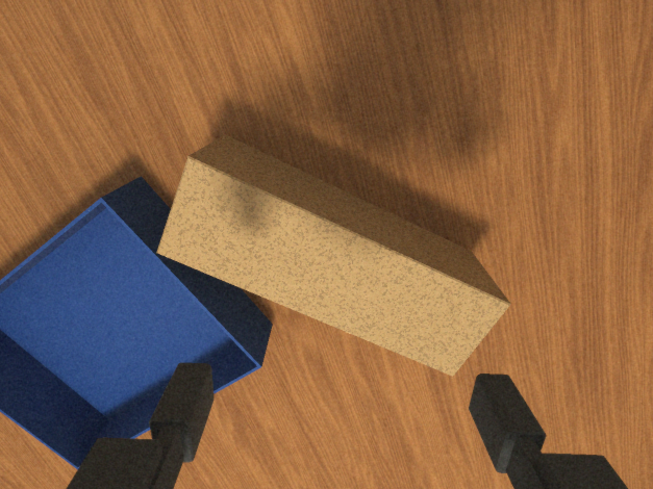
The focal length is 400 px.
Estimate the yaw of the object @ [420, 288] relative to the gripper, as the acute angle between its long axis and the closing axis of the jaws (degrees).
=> 23
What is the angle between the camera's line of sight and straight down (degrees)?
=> 24
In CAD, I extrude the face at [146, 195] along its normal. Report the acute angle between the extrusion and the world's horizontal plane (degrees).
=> 0
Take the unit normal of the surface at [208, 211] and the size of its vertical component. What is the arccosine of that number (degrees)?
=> 0
